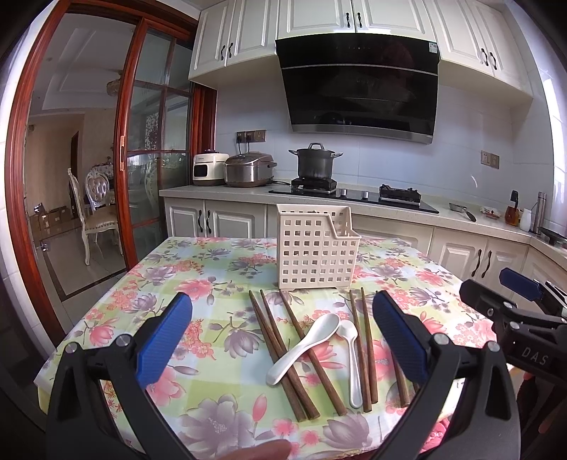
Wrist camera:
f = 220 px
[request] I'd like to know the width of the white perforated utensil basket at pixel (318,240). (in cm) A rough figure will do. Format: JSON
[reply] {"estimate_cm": 15}
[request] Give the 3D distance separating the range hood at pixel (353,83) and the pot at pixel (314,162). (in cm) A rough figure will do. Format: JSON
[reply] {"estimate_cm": 54}
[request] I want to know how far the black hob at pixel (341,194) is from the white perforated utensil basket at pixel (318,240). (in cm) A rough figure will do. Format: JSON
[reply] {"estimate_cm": 64}
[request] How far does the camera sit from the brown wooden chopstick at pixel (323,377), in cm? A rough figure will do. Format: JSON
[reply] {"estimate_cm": 21}
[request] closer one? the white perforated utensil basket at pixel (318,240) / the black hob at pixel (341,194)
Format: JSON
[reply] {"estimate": "white perforated utensil basket"}
